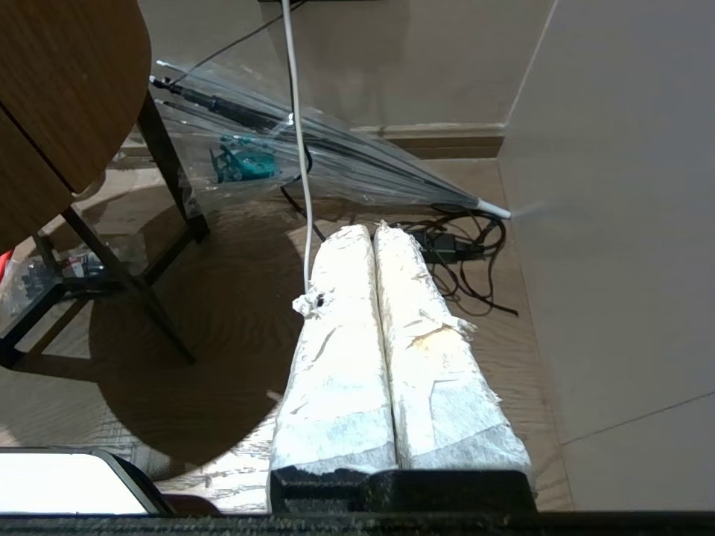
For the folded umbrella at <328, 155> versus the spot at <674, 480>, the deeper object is the folded umbrella at <328, 155>.
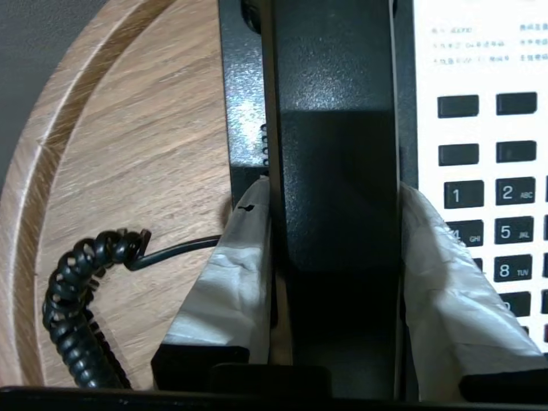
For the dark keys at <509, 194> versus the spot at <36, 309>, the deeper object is the spot at <36, 309>.
